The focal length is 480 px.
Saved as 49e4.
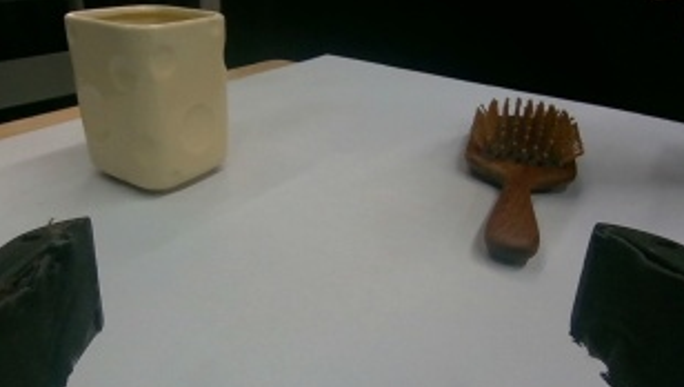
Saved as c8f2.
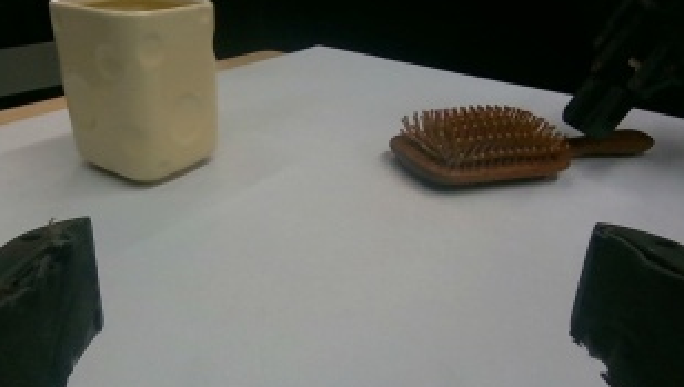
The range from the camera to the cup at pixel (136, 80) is 28 centimetres.
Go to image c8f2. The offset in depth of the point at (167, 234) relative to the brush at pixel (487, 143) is -10 centimetres.
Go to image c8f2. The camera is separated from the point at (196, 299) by 22 centimetres.
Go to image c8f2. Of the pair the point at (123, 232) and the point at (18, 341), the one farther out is the point at (123, 232).
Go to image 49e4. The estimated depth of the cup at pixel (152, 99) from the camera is 29 centimetres.
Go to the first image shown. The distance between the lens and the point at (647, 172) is 43 centimetres.
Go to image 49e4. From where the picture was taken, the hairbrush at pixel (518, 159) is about 39 centimetres away.
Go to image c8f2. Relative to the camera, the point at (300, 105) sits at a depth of 49 centimetres.
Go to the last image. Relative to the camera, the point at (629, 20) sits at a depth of 40 centimetres.
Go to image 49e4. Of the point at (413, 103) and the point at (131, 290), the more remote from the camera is the point at (413, 103).
